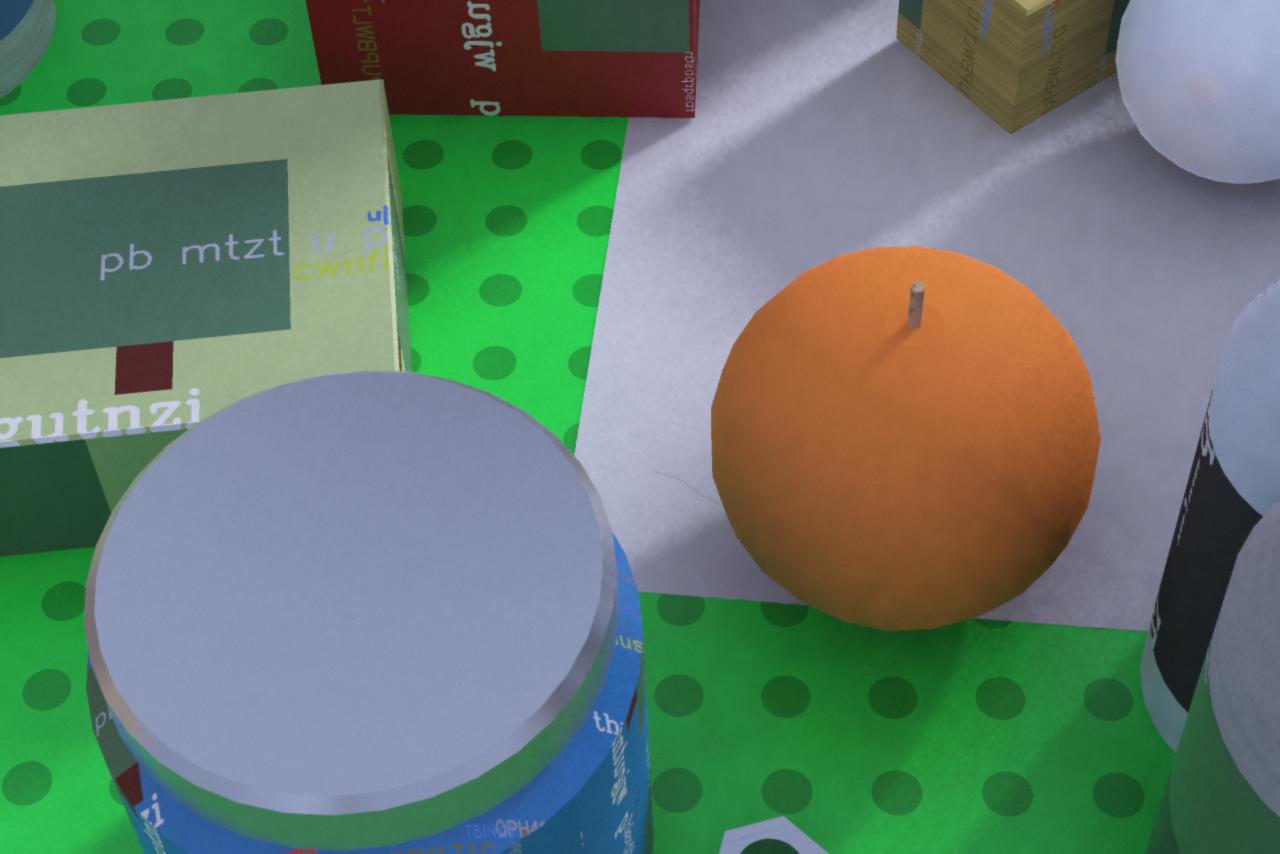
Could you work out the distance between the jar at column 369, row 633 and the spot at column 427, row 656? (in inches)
0.4 inches.

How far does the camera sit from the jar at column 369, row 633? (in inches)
13.9 inches.

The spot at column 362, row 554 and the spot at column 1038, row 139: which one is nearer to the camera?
The spot at column 362, row 554.

